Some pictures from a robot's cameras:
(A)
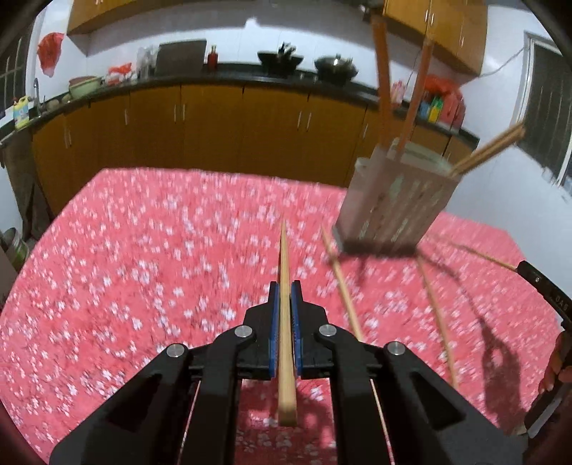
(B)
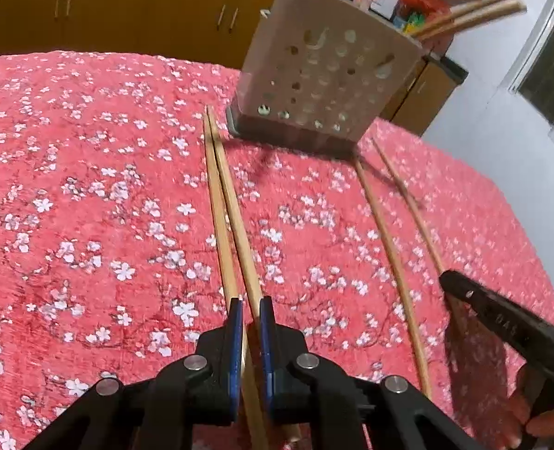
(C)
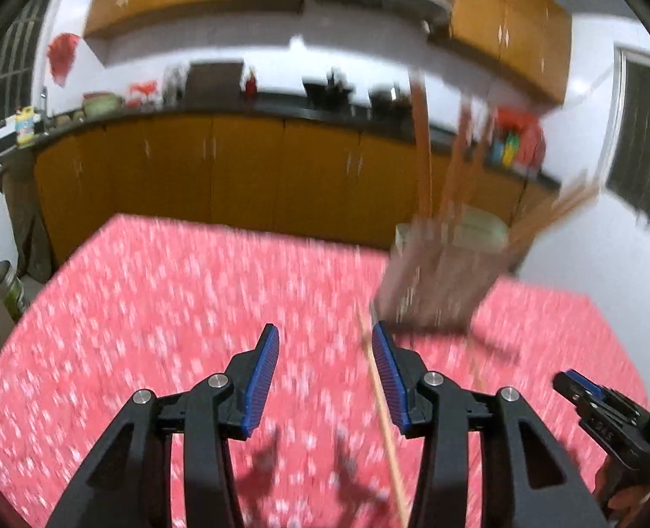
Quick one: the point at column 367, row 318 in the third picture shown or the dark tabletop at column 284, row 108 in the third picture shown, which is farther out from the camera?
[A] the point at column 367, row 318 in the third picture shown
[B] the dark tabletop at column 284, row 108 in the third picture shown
B
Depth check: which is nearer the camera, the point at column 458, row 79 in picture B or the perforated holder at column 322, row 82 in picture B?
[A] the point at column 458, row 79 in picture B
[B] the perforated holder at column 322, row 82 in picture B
B
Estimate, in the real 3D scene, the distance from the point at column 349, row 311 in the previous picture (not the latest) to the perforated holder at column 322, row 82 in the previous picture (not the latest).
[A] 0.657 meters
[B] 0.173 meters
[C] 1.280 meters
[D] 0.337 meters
B
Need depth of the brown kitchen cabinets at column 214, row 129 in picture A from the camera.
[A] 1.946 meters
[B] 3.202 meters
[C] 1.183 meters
C
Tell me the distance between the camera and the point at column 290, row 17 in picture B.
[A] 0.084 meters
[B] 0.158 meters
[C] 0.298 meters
B
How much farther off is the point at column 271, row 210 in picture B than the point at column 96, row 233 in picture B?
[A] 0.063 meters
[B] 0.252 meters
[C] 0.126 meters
A
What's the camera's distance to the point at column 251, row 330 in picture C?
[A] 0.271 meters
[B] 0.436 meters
A
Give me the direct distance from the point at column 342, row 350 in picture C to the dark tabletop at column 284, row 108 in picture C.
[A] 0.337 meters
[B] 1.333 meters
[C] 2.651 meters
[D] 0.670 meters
B
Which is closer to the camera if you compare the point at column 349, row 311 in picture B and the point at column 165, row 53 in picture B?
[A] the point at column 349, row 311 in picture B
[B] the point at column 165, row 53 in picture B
A
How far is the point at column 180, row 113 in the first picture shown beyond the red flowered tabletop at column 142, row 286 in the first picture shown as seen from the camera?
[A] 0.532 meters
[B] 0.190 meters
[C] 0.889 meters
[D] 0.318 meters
C
